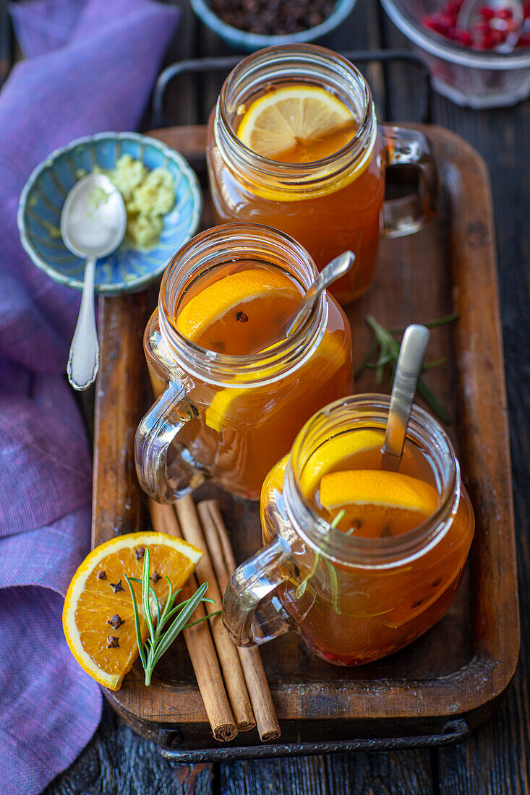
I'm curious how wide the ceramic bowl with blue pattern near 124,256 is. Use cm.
Around 9.5 centimeters, I'd say.
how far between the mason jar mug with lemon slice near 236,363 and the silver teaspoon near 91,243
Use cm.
I'd say 18.3 centimeters.
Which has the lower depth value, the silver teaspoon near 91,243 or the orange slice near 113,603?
The orange slice, it seems.
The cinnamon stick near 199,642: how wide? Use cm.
I'd say 1.1 centimeters.
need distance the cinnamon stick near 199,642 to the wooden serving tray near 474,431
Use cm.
I'd say 15.9 centimeters.
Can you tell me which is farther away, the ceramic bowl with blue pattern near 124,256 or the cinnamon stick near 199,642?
Looks like the ceramic bowl with blue pattern.
